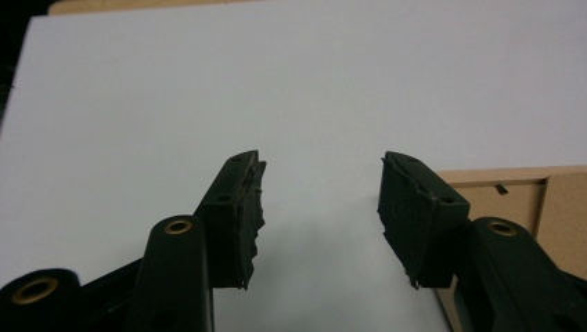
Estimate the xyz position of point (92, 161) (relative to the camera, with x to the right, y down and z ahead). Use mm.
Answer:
(-128, -3, 189)

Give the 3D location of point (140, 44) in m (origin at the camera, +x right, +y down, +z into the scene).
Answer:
(-0.145, -0.116, 0.284)

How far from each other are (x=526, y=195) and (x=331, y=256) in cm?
11.8

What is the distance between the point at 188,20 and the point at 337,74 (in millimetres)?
177

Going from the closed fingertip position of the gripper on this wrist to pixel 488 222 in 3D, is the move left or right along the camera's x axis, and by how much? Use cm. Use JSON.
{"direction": "right", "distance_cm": 3.6}

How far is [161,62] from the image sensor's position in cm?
26.6

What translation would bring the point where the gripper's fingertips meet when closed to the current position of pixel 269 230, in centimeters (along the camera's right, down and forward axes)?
(-2.3, 2.8, 5.5)

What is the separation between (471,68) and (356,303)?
0.920 feet

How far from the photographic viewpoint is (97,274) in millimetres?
142

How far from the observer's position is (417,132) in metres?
0.236

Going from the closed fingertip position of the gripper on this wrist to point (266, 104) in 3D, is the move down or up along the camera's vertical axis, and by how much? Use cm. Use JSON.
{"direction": "up", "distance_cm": 5.7}

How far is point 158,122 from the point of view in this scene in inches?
8.57

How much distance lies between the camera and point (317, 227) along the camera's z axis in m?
0.173

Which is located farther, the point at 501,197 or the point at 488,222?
the point at 501,197

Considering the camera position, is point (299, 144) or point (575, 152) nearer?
point (299, 144)

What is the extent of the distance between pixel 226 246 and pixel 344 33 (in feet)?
1.042

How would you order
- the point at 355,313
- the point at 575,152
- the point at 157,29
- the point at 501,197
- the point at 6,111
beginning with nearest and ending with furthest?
the point at 355,313
the point at 501,197
the point at 6,111
the point at 575,152
the point at 157,29

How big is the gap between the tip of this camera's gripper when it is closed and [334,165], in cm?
9.4

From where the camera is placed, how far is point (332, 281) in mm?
153

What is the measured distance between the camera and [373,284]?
15.4cm

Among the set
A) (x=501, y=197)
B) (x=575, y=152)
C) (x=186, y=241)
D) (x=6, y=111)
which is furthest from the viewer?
(x=575, y=152)

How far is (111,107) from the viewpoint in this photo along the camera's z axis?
0.223 metres

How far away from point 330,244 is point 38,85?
253 mm

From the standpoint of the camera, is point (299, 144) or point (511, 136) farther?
point (511, 136)

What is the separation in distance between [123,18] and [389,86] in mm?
282

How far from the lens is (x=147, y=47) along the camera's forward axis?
28.1cm

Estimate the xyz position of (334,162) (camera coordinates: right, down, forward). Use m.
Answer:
(0.028, -0.003, 0.207)
